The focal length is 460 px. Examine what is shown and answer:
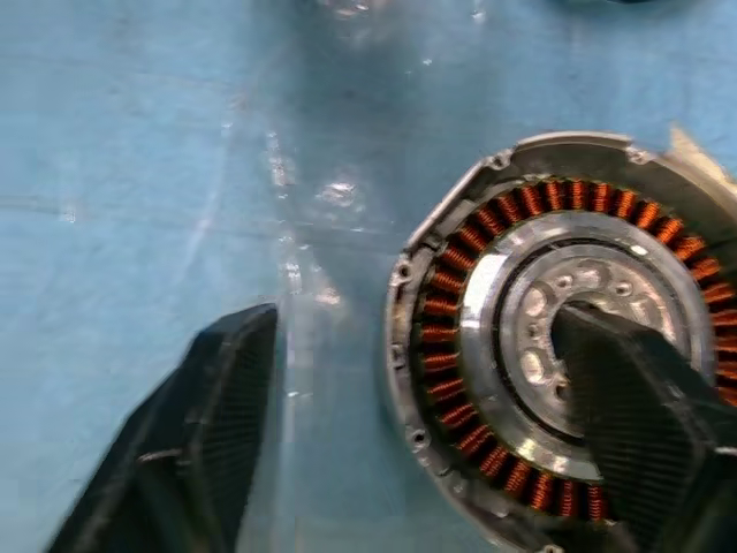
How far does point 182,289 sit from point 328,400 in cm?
4.8

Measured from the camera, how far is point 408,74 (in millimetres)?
146

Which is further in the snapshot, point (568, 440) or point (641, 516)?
point (568, 440)

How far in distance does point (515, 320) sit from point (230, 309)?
0.235 ft

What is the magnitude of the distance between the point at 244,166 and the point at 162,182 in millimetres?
23

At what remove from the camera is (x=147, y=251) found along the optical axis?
12.2 cm

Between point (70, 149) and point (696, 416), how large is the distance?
0.152 m

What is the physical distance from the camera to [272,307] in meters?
0.105

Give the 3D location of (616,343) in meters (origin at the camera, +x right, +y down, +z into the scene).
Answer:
(0.043, 0.011, 0.078)

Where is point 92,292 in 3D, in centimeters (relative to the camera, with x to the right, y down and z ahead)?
(-7.0, 0.3, 11.8)

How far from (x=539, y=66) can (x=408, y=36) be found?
0.046 metres

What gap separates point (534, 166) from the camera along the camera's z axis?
0.105 meters

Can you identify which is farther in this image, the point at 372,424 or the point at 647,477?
the point at 372,424

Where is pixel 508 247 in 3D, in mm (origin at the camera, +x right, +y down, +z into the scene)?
(32, -7, 101)

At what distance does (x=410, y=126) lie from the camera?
14.2 centimetres

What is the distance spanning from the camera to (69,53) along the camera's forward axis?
132 millimetres

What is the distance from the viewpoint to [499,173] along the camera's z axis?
105 mm

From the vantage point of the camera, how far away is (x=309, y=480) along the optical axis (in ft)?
0.368

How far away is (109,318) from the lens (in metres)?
0.117

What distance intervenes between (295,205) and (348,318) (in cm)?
3.6

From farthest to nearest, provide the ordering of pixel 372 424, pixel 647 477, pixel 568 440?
pixel 372 424 → pixel 568 440 → pixel 647 477

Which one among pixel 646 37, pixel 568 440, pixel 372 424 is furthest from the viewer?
pixel 646 37

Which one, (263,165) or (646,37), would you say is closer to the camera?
(263,165)
